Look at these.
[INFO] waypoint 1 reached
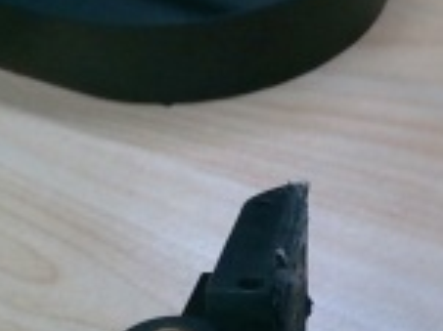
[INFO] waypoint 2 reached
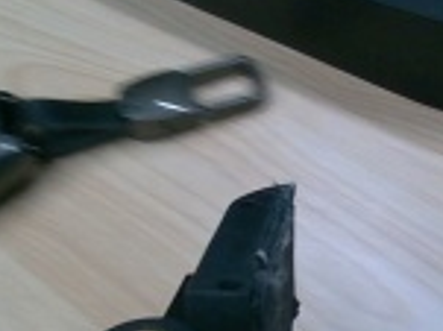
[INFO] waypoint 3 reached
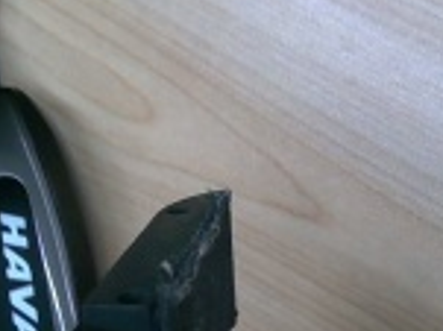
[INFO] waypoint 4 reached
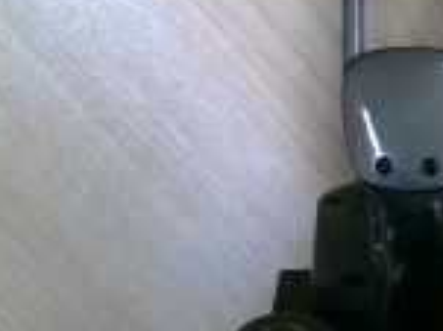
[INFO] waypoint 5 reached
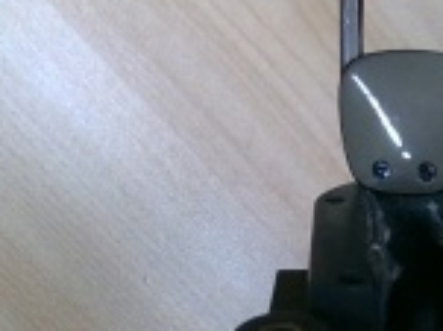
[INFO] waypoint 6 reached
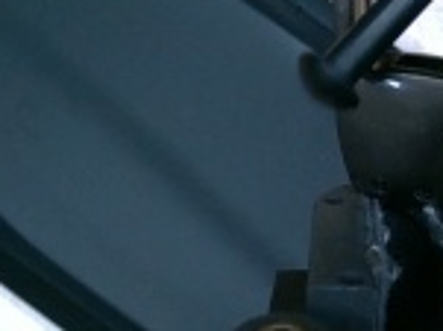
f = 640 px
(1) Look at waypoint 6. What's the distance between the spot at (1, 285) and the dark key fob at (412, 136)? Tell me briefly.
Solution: Estimated: 22.6 cm.
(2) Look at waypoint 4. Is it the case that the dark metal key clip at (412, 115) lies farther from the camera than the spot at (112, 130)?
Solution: nope
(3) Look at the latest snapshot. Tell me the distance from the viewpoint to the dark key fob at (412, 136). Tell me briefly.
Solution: Depth: 8.7 cm.
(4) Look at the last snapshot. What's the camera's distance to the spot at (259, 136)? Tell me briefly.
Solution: About 26.3 cm from the camera.
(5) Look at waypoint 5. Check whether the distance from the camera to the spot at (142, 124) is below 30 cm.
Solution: yep
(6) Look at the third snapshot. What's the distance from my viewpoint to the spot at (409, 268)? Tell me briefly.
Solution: About 13.8 cm from the camera.
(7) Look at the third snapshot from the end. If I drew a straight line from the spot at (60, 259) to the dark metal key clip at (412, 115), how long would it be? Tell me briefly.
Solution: The distance is about 7.5 cm.
